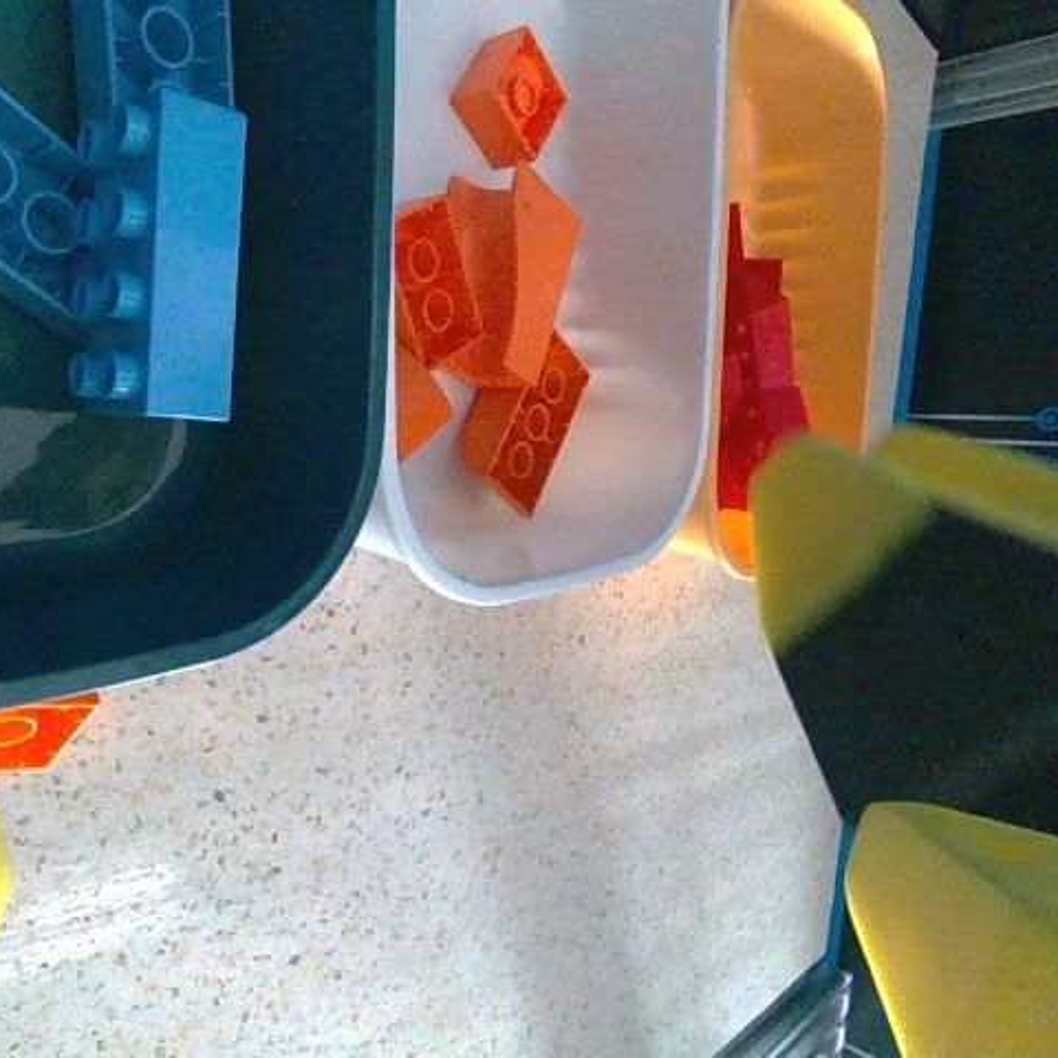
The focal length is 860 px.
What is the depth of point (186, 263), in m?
0.171
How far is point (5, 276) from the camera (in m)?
0.180
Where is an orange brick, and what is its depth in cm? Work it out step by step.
Position in the image: (512, 100)
Opposite edges: (480, 50), (541, 150)
Size in pixels = √((541 - 480)² + (150 - 50)²) = 117 px
Actual size ≈ 3.9 cm
Depth = focal length × actual size / size in pixels = 860 × 3.9 / 117 = 28.7 cm
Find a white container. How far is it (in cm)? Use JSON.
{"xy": [635, 155], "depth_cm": 31.8}
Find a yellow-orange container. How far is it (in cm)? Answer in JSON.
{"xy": [805, 67], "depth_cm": 39.1}
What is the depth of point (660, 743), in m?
0.454
